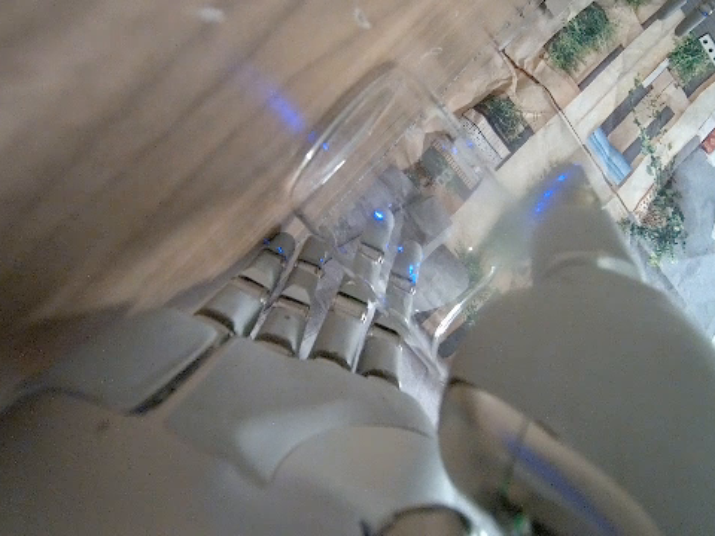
| the surface at <705, 103> z distance from camera | 35.9 inches |
| farther object (the surface at <703, 60> | the surface at <496, 84>) | The surface at <703, 60> |
| depth excess of the surface at <633, 110> over the surface at <484, 104> | 4.4 inches |
